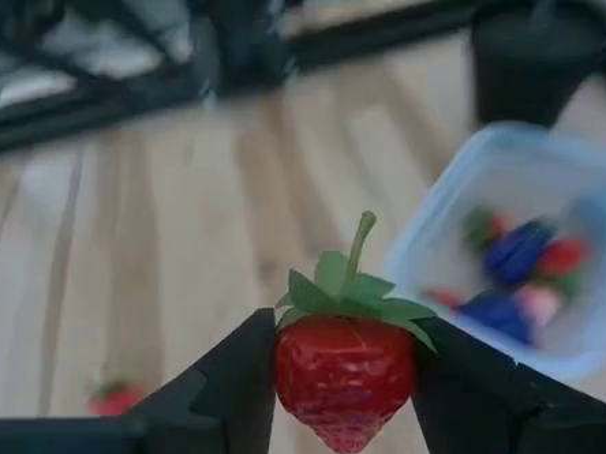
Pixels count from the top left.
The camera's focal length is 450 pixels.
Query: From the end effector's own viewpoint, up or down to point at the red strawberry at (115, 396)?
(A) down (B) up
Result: (A)
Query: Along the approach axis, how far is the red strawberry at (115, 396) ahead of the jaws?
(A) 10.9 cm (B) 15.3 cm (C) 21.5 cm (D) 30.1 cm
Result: (B)
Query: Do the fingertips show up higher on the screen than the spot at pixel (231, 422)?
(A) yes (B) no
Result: (A)
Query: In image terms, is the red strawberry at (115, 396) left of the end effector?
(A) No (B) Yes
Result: (B)
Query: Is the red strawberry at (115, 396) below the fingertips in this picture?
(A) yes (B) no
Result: (A)
